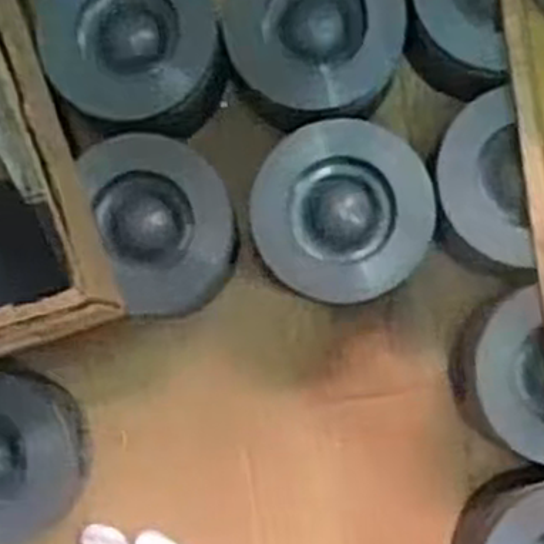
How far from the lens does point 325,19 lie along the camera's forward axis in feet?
1.779

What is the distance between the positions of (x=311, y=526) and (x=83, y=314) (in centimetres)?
21.4

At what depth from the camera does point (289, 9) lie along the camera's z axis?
1.771ft

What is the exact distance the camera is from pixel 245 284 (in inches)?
23.73

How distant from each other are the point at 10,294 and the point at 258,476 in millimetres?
169

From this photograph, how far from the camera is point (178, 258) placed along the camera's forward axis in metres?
0.549

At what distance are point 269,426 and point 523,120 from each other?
0.214 m

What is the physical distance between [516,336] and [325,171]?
0.122m

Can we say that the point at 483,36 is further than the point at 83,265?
Yes

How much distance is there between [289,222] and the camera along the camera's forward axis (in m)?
0.529

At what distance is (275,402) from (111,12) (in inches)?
8.91

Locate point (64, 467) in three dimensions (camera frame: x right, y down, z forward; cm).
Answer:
(-10.5, 9.9, 54.6)

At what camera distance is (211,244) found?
0.553 meters

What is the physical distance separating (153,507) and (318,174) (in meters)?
0.205

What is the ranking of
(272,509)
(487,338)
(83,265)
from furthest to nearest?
(272,509) → (487,338) → (83,265)

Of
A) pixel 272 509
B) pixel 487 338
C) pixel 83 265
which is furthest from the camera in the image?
pixel 272 509

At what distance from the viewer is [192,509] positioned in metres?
0.589

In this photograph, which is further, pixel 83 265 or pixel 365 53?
pixel 365 53

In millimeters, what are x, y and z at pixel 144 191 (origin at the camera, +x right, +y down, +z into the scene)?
(-64, -40, 539)

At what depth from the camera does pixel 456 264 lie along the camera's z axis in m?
0.591

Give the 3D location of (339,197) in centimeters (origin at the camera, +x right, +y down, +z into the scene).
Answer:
(3.3, -3.7, 53.3)

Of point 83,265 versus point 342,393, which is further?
point 342,393

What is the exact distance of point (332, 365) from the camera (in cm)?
59.8
